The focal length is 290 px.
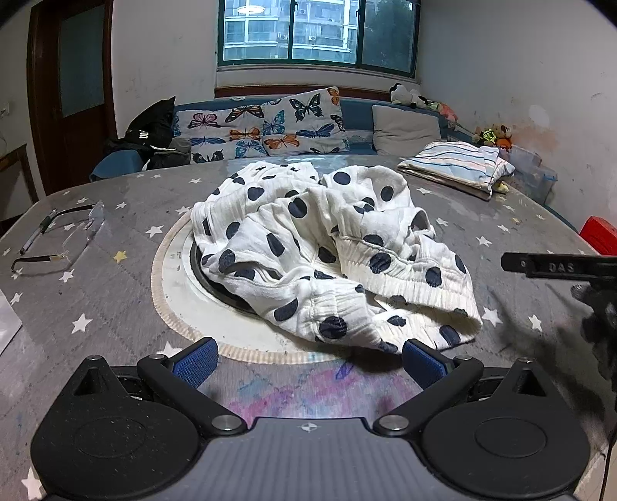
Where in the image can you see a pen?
[37, 231]

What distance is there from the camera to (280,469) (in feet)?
0.160

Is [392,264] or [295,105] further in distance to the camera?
[295,105]

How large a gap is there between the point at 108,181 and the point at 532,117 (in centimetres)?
224.2

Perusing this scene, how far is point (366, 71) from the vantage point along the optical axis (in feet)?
7.278

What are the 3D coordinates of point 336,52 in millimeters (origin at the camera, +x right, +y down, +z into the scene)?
(266, -2117, 2167)

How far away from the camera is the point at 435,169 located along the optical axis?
0.504 metres

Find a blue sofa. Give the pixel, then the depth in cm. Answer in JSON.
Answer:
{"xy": [358, 115], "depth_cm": 184.9}

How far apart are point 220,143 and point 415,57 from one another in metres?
2.295

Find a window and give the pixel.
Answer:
(316, 34)

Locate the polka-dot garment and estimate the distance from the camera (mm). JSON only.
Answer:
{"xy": [328, 246], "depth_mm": 277}

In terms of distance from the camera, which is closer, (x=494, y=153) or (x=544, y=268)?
(x=544, y=268)

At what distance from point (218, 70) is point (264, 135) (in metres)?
1.034

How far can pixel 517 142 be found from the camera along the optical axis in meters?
1.455

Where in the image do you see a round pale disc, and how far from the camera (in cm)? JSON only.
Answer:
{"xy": [181, 292], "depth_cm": 24.0}

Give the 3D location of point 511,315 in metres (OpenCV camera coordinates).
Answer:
(0.201, 0.045, 0.230)

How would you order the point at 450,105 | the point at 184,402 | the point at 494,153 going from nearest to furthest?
1. the point at 184,402
2. the point at 494,153
3. the point at 450,105

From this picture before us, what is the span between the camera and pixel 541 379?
0.215ft

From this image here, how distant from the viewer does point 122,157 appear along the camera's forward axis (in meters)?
1.120

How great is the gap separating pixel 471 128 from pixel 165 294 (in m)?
2.492

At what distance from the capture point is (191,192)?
415 mm

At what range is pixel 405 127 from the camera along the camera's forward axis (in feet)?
6.088

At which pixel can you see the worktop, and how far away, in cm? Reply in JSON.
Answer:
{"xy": [115, 308], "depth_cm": 21.4}
